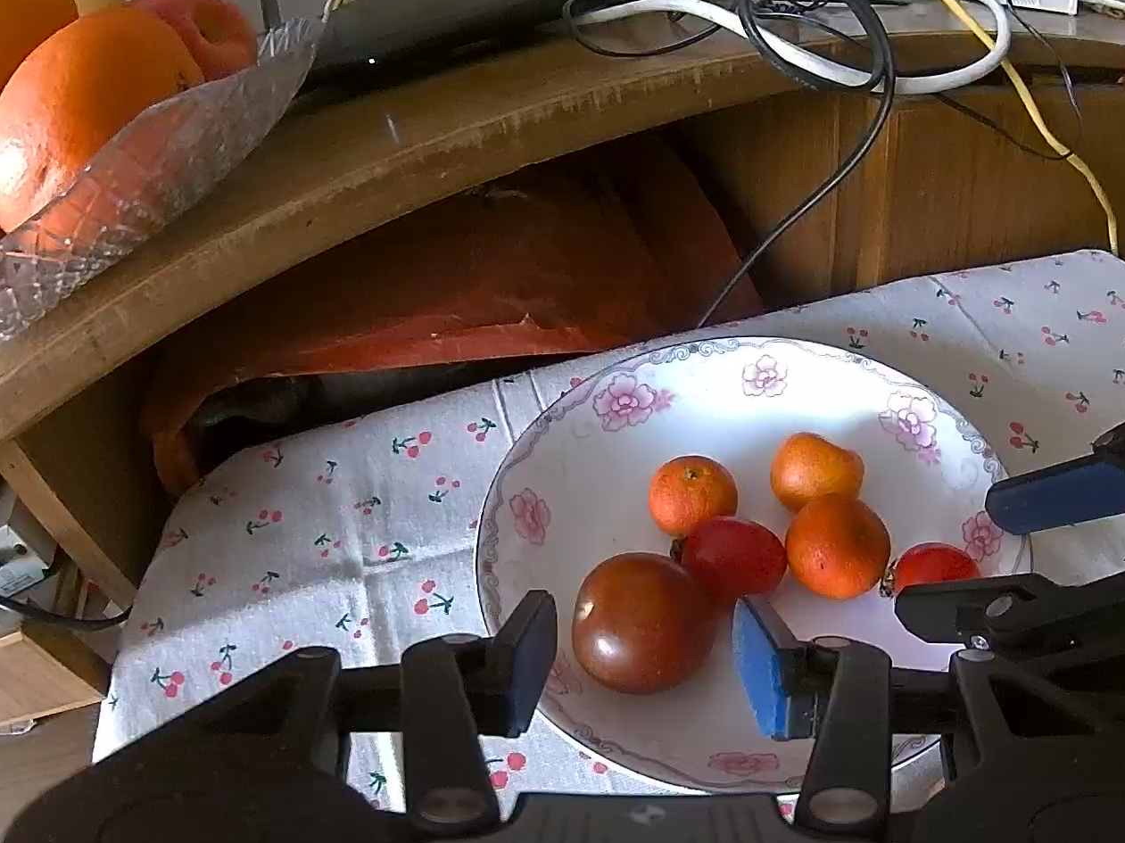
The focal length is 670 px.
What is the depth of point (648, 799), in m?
0.061
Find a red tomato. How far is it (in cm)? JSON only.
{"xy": [926, 560], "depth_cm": 19.0}
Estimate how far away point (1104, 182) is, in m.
0.326
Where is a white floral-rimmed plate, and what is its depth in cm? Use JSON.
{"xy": [564, 504], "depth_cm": 24.3}
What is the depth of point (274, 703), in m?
0.077
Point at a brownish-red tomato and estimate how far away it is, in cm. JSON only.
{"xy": [643, 621], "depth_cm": 18.0}
